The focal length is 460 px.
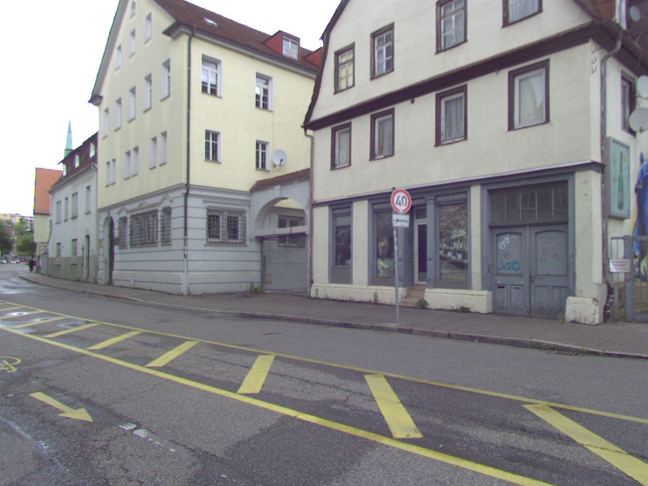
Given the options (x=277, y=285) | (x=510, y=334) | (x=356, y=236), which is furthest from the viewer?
(x=277, y=285)

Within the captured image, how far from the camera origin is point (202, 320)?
487 inches

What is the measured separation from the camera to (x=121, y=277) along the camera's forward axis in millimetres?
24267

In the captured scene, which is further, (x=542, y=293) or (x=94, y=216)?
(x=94, y=216)

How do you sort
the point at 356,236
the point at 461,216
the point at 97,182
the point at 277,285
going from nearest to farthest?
the point at 461,216
the point at 356,236
the point at 277,285
the point at 97,182

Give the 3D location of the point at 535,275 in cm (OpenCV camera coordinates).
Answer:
(541, 81, 1152)

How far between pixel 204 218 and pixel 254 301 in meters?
4.80

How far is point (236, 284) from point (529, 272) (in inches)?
508

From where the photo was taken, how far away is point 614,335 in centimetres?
884

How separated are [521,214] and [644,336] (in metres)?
6.03

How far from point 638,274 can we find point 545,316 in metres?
2.22

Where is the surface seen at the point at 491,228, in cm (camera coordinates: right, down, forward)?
(460, -38, 1242)

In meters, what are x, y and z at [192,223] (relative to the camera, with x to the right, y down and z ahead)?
(-5.56, -0.79, 19.46)

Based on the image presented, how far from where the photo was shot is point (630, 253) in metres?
11.7

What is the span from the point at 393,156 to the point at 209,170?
8.81 metres

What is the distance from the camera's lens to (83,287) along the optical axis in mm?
26780

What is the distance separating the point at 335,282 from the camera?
1667 centimetres

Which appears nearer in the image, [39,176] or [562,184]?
[562,184]

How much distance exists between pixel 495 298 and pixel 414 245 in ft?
10.8

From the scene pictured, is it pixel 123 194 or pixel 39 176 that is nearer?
pixel 123 194

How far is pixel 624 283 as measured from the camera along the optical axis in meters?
11.2

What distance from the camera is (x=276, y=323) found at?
11.8 meters

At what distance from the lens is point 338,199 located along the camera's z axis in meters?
16.7
